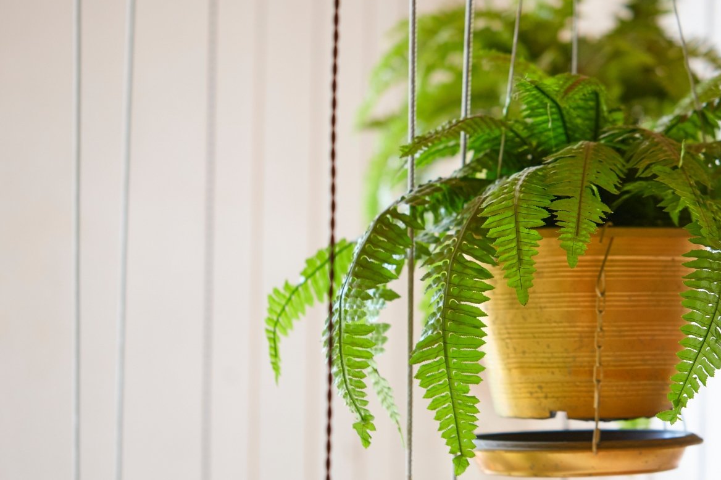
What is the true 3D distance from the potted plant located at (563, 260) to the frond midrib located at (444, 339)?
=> Approximately 7 in.
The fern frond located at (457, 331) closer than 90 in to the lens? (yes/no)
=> yes
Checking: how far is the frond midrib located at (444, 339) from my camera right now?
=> The frond midrib located at (444, 339) sits about 46 in away.
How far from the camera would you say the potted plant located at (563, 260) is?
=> The depth is 50 in.
